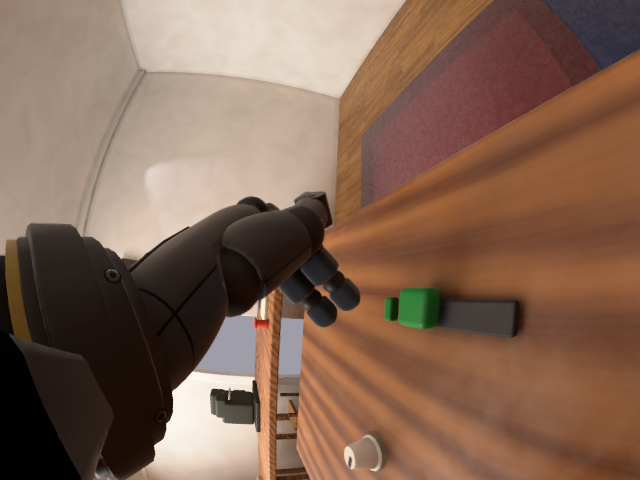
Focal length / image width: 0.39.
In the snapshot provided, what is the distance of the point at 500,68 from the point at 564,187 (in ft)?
4.01

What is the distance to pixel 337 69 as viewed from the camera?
8.393ft

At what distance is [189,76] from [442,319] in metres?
3.72

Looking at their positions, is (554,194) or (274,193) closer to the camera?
(554,194)

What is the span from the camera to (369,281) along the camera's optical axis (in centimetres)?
26.5

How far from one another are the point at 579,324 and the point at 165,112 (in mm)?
3415

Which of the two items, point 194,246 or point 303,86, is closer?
point 194,246

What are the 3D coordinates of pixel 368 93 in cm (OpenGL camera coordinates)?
(49.9, 150.8, -219.8)

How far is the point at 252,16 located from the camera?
1.76m

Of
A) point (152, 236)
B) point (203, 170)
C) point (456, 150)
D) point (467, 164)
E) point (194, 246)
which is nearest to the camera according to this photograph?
point (194, 246)

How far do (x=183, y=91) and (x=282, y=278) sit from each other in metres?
3.49

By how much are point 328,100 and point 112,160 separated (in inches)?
114.07

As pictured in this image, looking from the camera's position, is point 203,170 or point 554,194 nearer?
point 554,194

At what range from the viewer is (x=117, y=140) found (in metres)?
2.08

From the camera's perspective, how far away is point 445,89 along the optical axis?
110.4 centimetres

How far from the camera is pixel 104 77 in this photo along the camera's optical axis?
153.8 centimetres

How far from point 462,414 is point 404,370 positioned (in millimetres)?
71

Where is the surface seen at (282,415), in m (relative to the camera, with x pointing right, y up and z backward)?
(-0.375, -1.754, -2.014)

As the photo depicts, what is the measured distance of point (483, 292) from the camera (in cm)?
12.5

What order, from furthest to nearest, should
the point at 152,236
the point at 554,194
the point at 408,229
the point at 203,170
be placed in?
the point at 203,170 → the point at 152,236 → the point at 408,229 → the point at 554,194

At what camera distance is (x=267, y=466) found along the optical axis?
1.05m

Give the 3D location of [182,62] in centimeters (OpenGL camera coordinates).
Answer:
(-179.1, 231.2, -227.1)

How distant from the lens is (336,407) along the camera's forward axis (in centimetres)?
29.0
